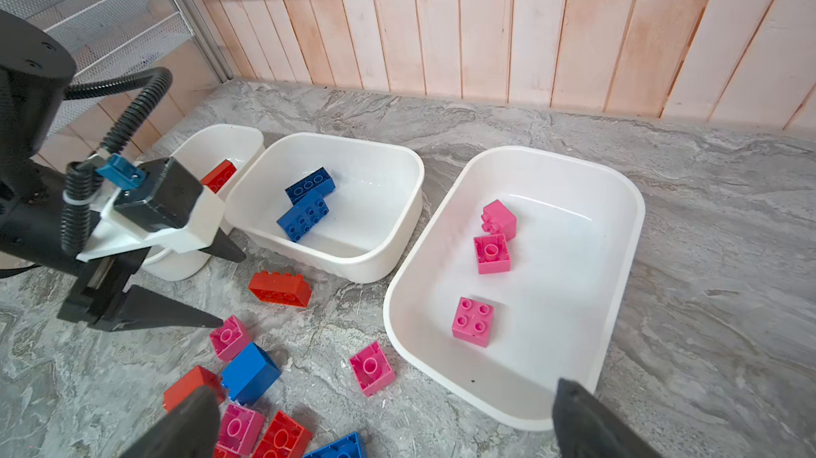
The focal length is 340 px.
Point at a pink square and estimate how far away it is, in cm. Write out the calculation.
Position in the image: (473, 315)
Edge pixels: (455, 316), (490, 327)
Apparent span = sqrt((490 - 455)^2 + (327 - 316)^2) = 37 px
Actual span: about 3.2 cm
Depth = focal length * actual span / apparent span = 340 * 3.2 / 37 = 29.4 cm
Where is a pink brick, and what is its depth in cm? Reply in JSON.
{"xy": [243, 421], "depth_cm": 31.3}
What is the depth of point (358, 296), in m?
0.384
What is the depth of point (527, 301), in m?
0.332
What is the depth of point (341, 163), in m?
0.491
